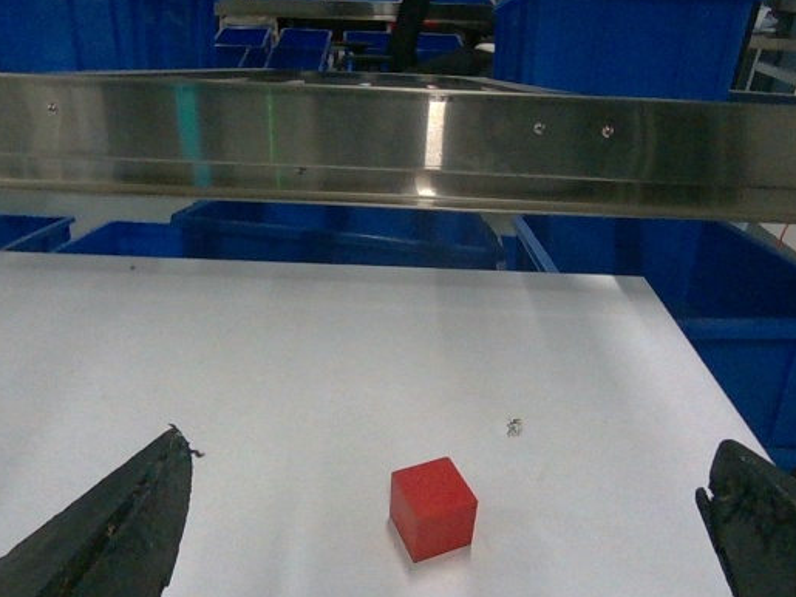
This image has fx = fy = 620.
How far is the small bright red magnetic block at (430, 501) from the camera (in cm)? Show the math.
Real size ≈ 4.8 cm
Edges: (419, 464), (447, 553)
Apparent size = √((447 - 419)² + (553 - 464)²) = 93 px
Depth = focal length · real size / apparent size = 620 · 4.8 / 93 = 32.0 cm
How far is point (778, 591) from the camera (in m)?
0.080
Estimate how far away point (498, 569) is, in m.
0.320
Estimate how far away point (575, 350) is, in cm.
50.8
